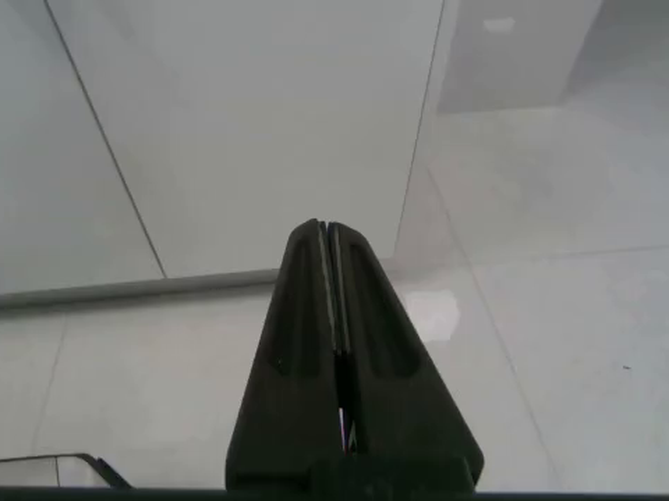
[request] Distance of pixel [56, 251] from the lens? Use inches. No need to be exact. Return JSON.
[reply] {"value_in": 26}
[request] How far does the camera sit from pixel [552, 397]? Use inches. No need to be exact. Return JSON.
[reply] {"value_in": 29}
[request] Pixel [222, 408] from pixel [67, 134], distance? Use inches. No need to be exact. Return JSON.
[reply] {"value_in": 18}
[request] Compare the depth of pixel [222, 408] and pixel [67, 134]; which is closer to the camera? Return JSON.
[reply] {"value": "pixel [67, 134]"}
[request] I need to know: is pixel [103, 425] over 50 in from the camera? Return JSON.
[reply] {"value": false}
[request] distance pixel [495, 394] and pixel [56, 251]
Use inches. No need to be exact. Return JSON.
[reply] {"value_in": 28}
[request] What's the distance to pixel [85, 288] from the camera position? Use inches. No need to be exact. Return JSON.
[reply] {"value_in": 31}
